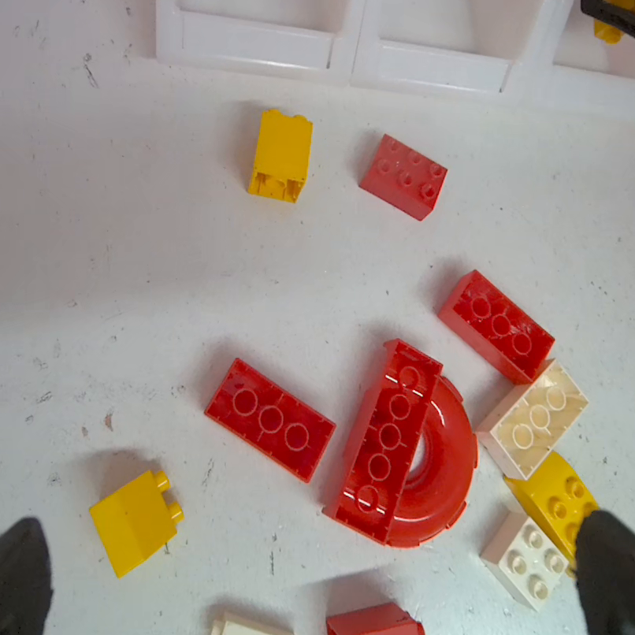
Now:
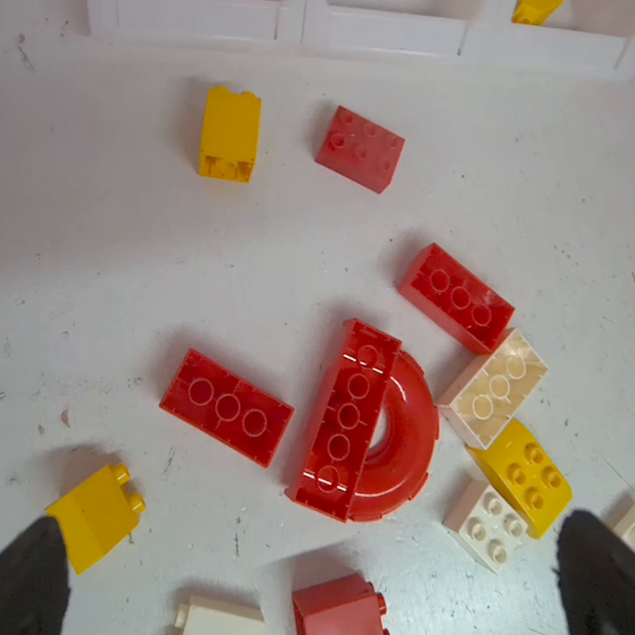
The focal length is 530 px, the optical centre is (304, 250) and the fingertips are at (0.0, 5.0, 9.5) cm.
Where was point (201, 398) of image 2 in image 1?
[244, 408]
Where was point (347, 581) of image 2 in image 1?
[383, 608]
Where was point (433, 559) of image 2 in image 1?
[470, 593]
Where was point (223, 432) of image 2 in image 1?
[265, 444]
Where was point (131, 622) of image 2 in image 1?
out of view
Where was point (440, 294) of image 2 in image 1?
[480, 320]
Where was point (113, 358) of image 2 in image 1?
[158, 364]
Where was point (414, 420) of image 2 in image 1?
[453, 446]
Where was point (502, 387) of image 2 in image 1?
[542, 417]
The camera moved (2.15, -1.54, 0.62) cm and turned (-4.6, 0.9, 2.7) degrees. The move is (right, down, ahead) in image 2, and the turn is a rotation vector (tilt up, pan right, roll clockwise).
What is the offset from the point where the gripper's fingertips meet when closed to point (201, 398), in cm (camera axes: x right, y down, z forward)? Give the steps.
Same point in image 1: (244, 408)
Lens distortion: small
Without the rotation = (244, 408) rotated by (4.6, -0.9, -2.7) degrees = (243, 366)
Disparity in x = 243 − 201 = 42 px
Pixels from centre = 243 − 304 = -61 px
Depth = (focal length × move right − pixels from centre × move ahead) / disparity = (530 × 2.15 − (-61) × 0.62) / 42 = (1139.5 − (-37.82)) / 42 = 1177.32 / 42 = 28.0 cm
Right of the camera ≈ -5.5 cm
Down from the camera ≈ 7.3 cm
From the fingertips = (right, down, depth) − fingertips = (-5.5, 7.3, 28.0) − (0.0, 5.0, 9.5) = (-5.5, 2.3, 18.5) cm
Between the fingers? no
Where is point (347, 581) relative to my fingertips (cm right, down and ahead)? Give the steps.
Same point in image 1: (383, 608)
Lens distortion: small
Without the rotation = (383, 608) rotated by (4.6, -0.9, -2.7) degrees = (386, 545)
Disparity in x = 386 − 347 = 39 px
Pixels from centre = 386 − 304 = 82 px
Depth = (focal length × move right − pixels from centre × move ahead) / disparity = (530 × 2.15 − 82 × 0.62) / 39 = (1139.5 − 50.84) / 39 = 1088.66 / 39 = 27.9 cm
Right of the camera ≈ 2.3 cm
Down from the camera ≈ 16.3 cm
From the fingertips = (right, down, depth) − fingertips = (2.3, 16.3, 27.9) − (0.0, 5.0, 9.5) = (2.3, 11.3, 18.4) cm
Between the fingers? no
